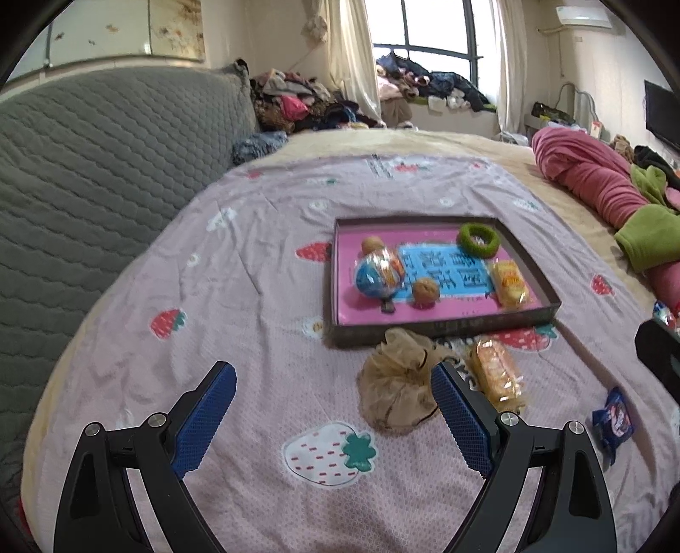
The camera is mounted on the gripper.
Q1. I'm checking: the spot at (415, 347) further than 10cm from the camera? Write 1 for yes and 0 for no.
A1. 1

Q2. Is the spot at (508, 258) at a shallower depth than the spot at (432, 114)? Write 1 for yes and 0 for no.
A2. 1

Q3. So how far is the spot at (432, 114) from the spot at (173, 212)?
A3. 266.5cm

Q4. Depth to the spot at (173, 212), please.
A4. 65.3cm

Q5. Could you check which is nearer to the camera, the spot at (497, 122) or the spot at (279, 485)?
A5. the spot at (279, 485)

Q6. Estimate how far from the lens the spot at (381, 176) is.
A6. 63.6cm

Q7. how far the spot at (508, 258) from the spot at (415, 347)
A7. 27.3cm

